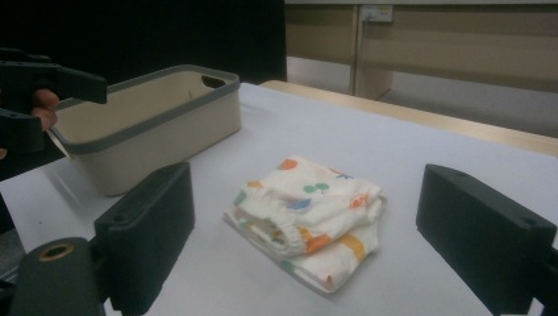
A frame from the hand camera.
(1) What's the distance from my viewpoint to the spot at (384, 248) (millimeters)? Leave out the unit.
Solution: 274
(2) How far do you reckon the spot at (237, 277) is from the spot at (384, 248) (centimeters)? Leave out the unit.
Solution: 14.2
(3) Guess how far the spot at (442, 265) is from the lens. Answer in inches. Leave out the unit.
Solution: 10.0
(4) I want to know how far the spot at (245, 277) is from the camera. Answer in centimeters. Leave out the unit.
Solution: 26.0
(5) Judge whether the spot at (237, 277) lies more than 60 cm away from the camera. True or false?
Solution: false
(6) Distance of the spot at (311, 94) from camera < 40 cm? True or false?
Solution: false
